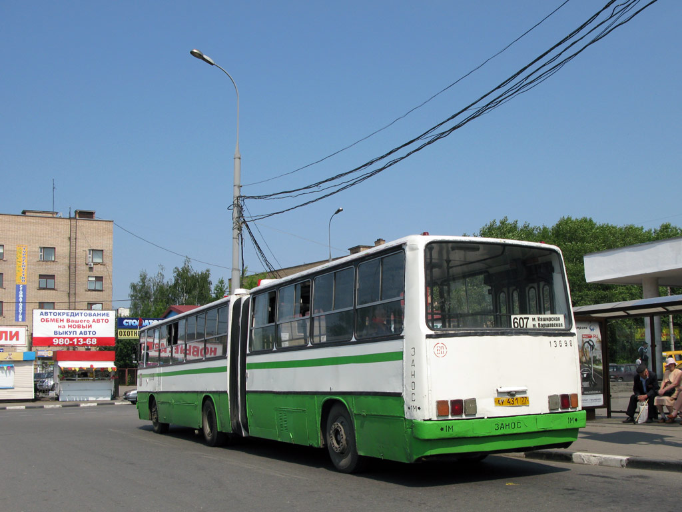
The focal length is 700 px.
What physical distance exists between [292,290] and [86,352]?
32957 millimetres

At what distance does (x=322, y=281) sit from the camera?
10398mm

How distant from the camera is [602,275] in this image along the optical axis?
25.2 metres

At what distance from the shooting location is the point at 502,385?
27.4 ft

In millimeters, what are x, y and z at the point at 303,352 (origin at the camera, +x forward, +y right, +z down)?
(10703, -572, 1464)

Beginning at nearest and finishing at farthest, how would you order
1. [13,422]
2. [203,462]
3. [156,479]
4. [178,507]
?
[178,507] < [156,479] < [203,462] < [13,422]

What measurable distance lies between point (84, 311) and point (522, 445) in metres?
40.3

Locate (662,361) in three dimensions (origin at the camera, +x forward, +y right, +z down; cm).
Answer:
(2914, 1331, 437)

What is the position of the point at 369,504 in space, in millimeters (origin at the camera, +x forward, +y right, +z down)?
(7492, 301, 2642)

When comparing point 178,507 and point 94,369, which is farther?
point 94,369

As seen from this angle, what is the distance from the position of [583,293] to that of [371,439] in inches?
2123

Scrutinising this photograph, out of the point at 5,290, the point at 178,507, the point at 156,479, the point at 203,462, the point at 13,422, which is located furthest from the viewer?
the point at 5,290

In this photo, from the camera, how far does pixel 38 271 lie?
59062mm

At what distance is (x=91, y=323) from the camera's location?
44.0 metres

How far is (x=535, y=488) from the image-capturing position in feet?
26.6

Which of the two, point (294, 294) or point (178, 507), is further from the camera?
point (294, 294)

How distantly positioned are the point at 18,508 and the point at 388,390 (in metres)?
4.45

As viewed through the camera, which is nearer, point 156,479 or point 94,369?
point 156,479

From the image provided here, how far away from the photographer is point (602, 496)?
24.6 ft

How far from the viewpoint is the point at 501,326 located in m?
8.59

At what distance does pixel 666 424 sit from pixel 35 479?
11.9 meters

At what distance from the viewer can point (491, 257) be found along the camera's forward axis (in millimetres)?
8961

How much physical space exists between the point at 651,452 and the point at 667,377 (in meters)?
5.34
